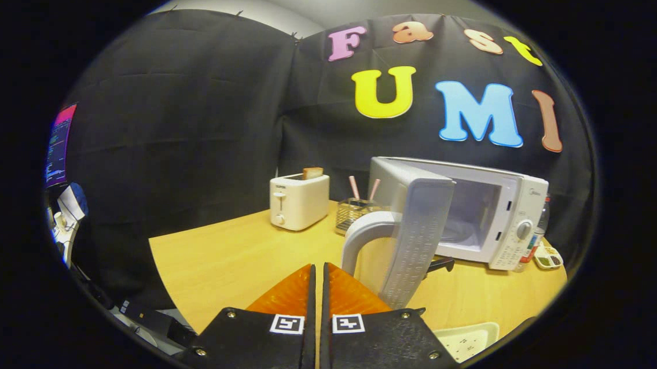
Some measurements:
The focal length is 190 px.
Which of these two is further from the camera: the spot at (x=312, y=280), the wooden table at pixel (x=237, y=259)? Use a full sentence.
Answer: Of the spot at (x=312, y=280) and the wooden table at pixel (x=237, y=259), the one sitting further away is the wooden table at pixel (x=237, y=259).
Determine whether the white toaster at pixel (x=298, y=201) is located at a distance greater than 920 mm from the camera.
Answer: no
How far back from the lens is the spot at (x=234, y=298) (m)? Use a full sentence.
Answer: Looking through the camera, the spot at (x=234, y=298) is about 0.226 m away.
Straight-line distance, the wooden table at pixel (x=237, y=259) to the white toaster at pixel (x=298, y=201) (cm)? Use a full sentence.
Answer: The distance of the wooden table at pixel (x=237, y=259) from the white toaster at pixel (x=298, y=201) is about 23.4 cm.
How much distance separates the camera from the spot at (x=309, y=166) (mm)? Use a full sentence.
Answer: The z-distance from the camera to the spot at (x=309, y=166) is 969 mm.
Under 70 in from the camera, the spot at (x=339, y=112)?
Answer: yes
